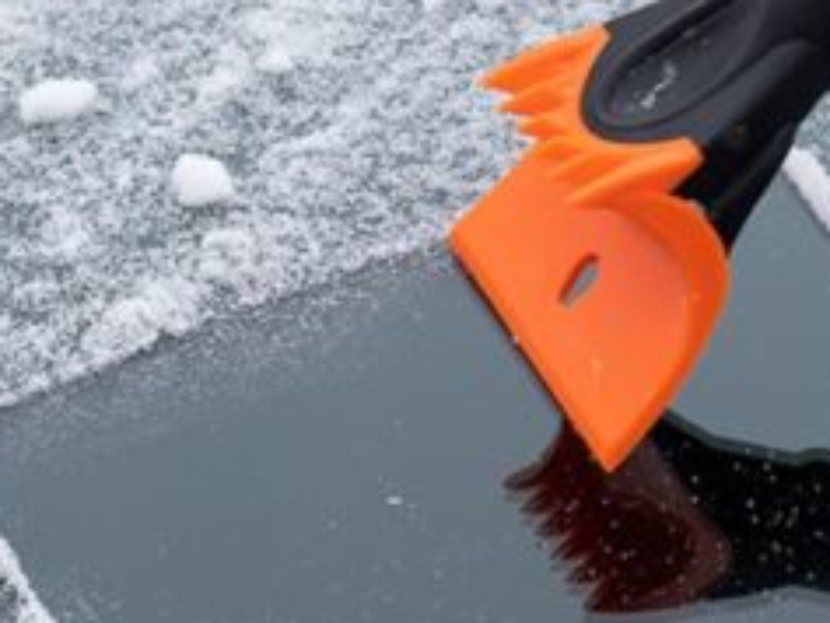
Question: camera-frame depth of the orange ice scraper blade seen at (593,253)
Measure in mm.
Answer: 1088mm

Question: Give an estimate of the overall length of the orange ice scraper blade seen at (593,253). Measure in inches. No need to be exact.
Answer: 4in

